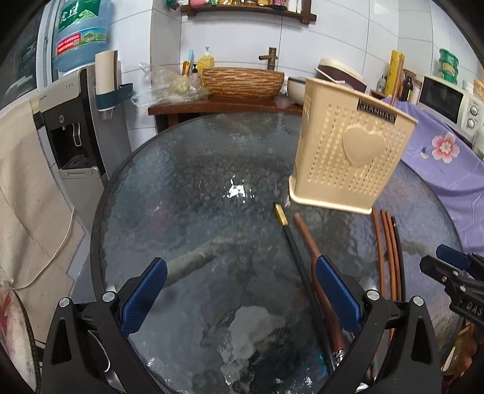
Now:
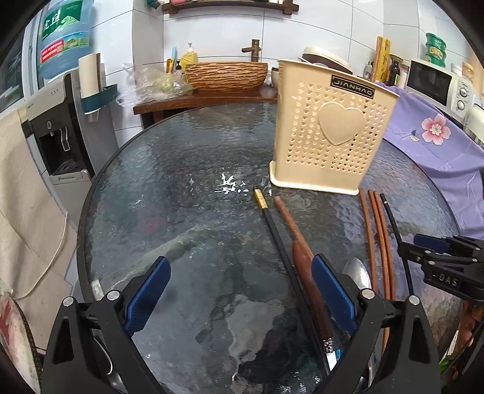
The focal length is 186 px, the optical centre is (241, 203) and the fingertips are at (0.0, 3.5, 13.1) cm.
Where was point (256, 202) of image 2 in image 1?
[276, 217]
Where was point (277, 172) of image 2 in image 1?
[297, 189]
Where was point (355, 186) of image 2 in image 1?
[369, 206]
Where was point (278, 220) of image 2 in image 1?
[297, 236]
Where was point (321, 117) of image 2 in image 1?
[345, 139]
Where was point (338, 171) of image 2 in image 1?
[355, 191]
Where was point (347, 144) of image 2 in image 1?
[365, 166]
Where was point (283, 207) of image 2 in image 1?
[302, 224]
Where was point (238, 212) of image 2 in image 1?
[259, 227]
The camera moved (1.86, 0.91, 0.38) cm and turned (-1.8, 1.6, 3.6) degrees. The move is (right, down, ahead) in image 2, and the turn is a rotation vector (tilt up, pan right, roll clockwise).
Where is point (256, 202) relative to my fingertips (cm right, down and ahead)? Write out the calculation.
In image 1: (276, 217)
Lens distortion: too large to triangulate
Depth ≈ 21.9 cm
Right of the camera = (x − centre x) × depth ÷ focal length = (256 − 241) × 21.9 ÷ 186 = 1.8 cm
Down from the camera = (y − centre y) × depth ÷ focal length = (202 − 203) × 21.9 ÷ 186 = -0.1 cm
From the fingertips = (right, down, depth) − fingertips = (1.8, -0.1, 21.9) − (0.0, 3.5, 13.1) = (1.8, -3.6, 8.8) cm
Between the fingers? no
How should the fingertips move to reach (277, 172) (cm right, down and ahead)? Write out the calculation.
In image 1: (297, 189)
Lens distortion: too large to triangulate
Depth ≈ 23.3 cm
Right of the camera = (x − centre x) × depth ÷ focal length = (277 − 241) × 23.3 ÷ 186 = 4.5 cm
Down from the camera = (y − centre y) × depth ÷ focal length = (172 − 203) × 23.3 ÷ 186 = -3.9 cm
From the fingertips = (right, down, depth) − fingertips = (4.5, -3.9, 23.3) − (0.0, 3.5, 13.1) = (4.5, -7.4, 10.2) cm
Between the fingers? no
